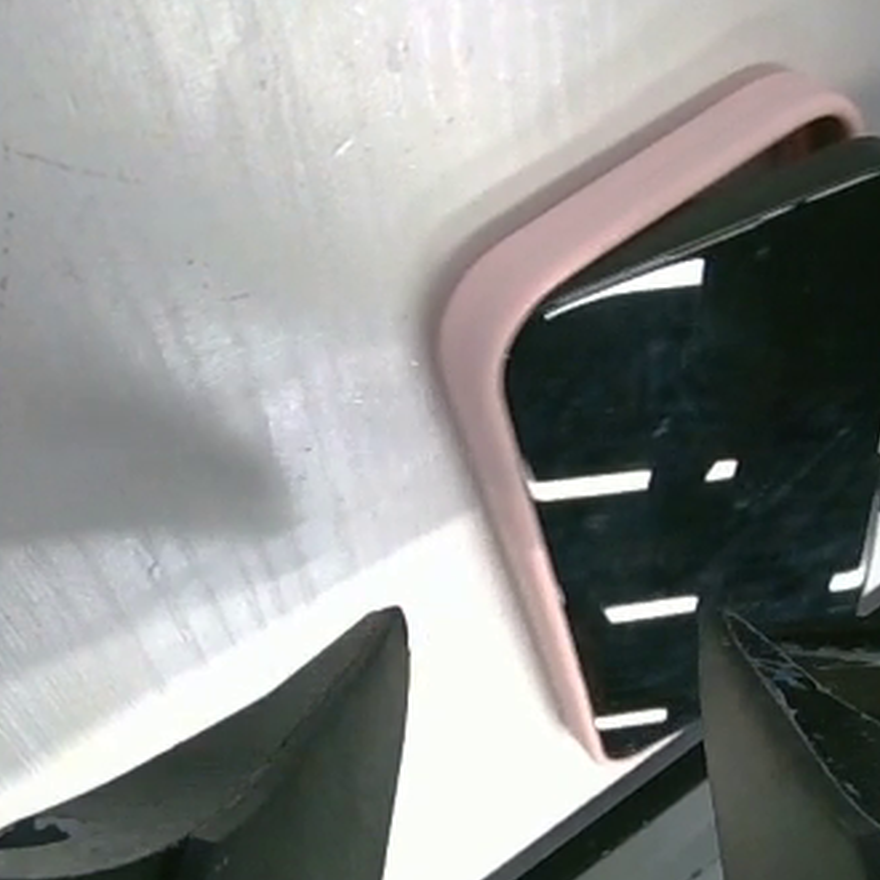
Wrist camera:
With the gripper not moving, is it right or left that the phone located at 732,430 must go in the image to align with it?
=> left
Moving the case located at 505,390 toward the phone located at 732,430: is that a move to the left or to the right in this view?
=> right
